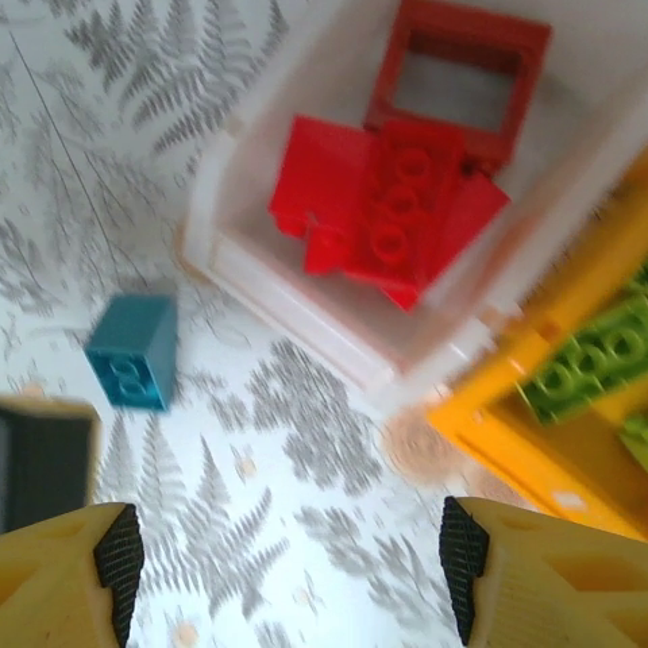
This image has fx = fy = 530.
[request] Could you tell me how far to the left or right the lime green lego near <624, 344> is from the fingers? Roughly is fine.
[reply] 0.15 m right
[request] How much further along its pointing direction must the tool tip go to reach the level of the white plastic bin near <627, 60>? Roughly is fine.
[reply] ~0.15 m
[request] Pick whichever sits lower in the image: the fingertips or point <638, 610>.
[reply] point <638, 610>
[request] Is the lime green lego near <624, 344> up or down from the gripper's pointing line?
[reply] down
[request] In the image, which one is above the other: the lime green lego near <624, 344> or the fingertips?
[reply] the lime green lego near <624, 344>
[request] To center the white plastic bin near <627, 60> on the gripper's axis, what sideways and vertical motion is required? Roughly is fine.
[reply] 0.13 m right, 0.08 m up
